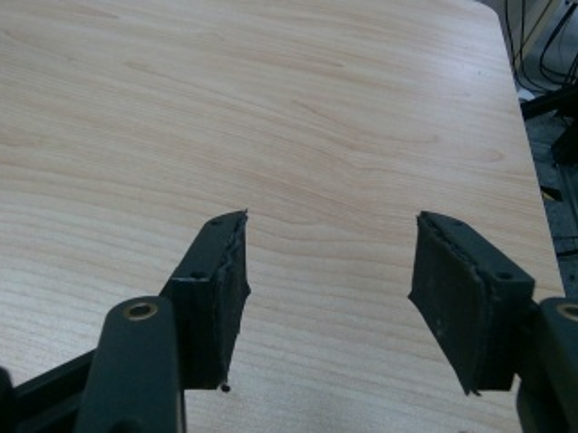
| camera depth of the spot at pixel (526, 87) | 135.2cm. |
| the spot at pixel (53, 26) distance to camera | 28.4cm. |
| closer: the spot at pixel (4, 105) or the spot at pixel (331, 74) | The spot at pixel (4, 105). |
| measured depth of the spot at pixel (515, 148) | 25.4cm. |
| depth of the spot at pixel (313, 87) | 27.1cm. |
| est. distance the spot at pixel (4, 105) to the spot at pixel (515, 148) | 31.5cm. |
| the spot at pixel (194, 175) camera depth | 21.1cm. |
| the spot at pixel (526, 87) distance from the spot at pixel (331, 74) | 138.2cm. |
